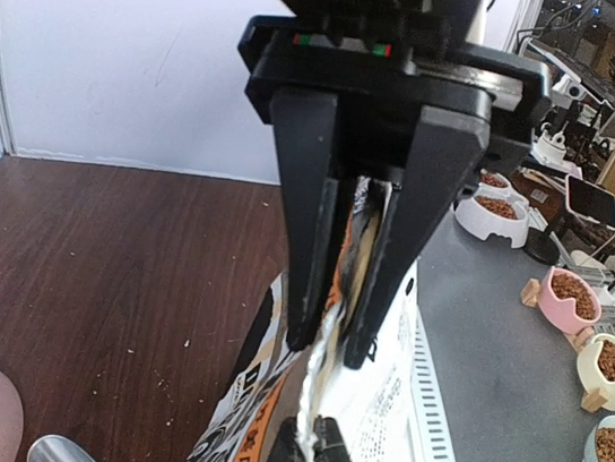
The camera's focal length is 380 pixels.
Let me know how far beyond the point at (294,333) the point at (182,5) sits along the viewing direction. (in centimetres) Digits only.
44.3

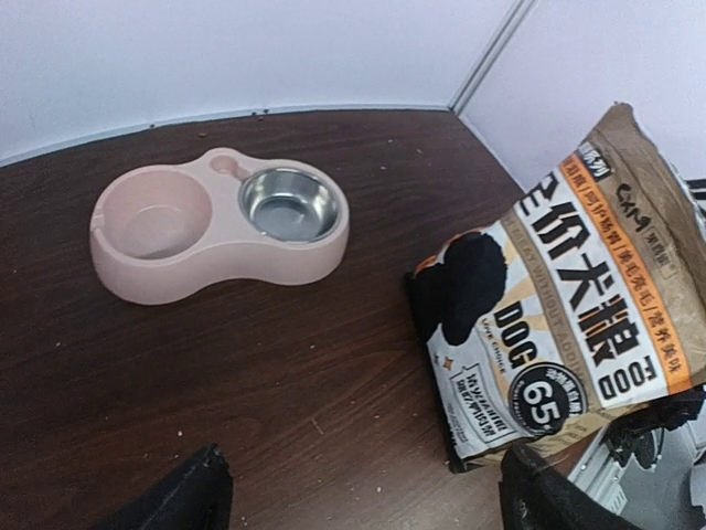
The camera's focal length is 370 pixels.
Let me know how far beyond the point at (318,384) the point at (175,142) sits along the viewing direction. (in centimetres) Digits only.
10.0

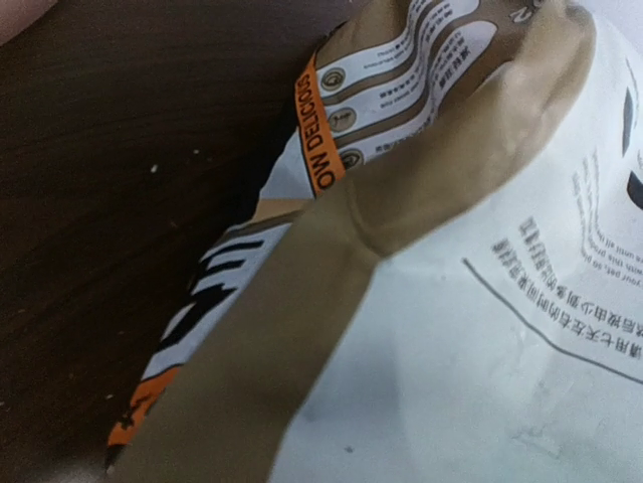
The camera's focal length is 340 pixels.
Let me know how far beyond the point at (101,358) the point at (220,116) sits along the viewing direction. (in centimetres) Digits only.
4.4

